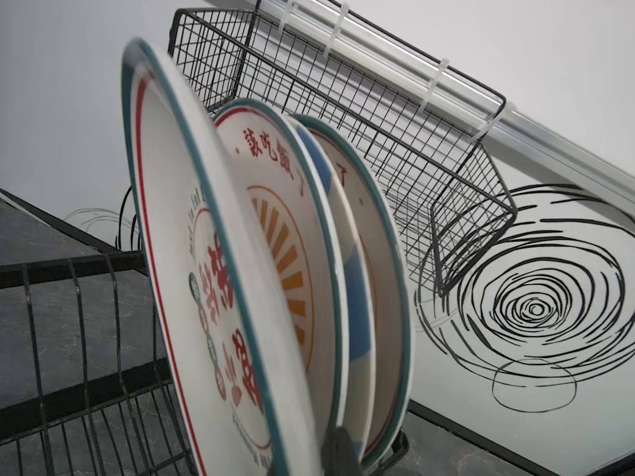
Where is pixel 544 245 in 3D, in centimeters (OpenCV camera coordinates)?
(28.7, 1.0, 44.4)

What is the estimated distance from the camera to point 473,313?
1.691 ft

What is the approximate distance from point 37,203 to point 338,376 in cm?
67.4

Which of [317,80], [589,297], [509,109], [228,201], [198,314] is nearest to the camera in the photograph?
[228,201]

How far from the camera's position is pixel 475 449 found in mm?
82

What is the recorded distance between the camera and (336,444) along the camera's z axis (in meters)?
0.07

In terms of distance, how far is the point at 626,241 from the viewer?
420 millimetres

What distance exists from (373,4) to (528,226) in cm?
30.5

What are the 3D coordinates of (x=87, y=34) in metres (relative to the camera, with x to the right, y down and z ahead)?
(-0.296, -0.244, 0.445)

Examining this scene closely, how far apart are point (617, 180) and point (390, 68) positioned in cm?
25.2

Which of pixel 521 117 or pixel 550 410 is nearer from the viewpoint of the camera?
pixel 521 117

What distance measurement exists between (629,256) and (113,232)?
74.1 centimetres

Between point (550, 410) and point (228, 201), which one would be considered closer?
point (228, 201)

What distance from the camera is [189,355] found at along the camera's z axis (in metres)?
0.19

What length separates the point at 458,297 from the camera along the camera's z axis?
1.668ft

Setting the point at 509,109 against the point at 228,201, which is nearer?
the point at 228,201

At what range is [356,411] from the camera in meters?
0.13

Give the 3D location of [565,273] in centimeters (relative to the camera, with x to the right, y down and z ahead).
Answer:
(32.2, 4.4, 45.6)

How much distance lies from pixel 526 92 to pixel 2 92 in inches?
27.65

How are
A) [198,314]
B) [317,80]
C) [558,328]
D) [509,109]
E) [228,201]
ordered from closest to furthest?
[228,201]
[198,314]
[509,109]
[317,80]
[558,328]

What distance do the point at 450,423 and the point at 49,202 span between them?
30.78 inches

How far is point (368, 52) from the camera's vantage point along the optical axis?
35.3cm

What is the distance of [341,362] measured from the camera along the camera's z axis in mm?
128
